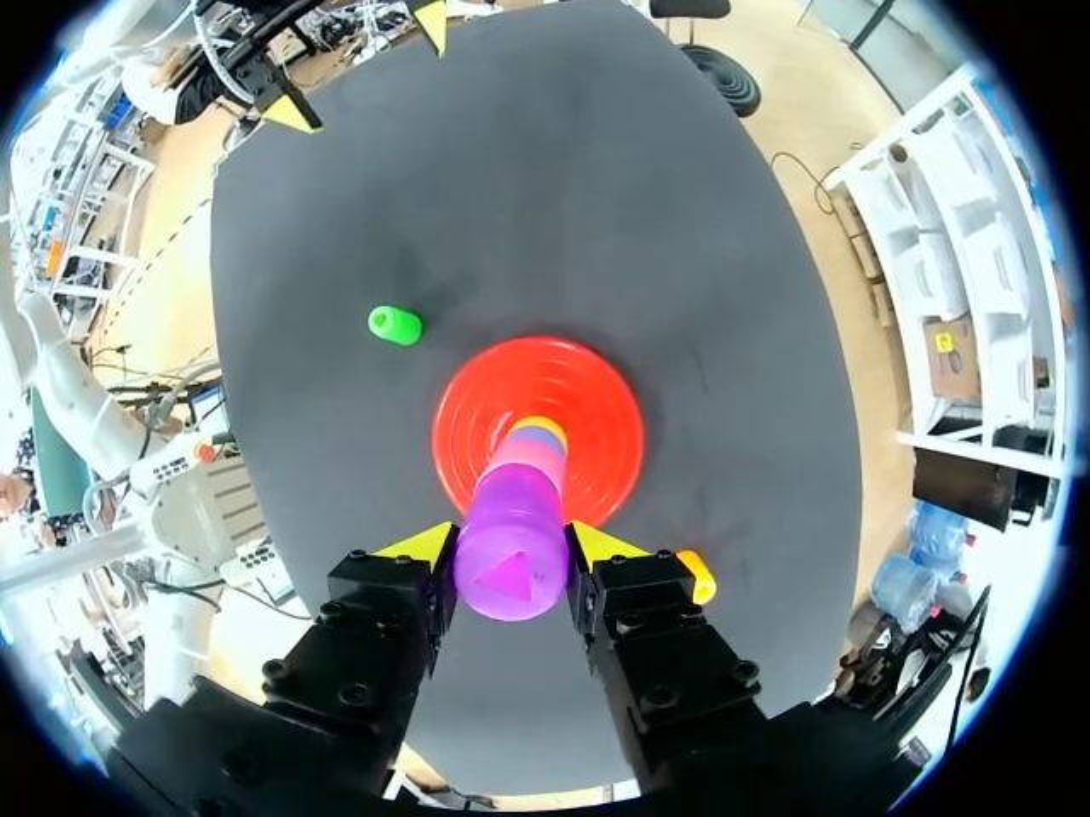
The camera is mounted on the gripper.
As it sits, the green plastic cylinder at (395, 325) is 5.1cm tall.
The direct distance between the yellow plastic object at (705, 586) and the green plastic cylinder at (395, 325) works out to 31.9cm.
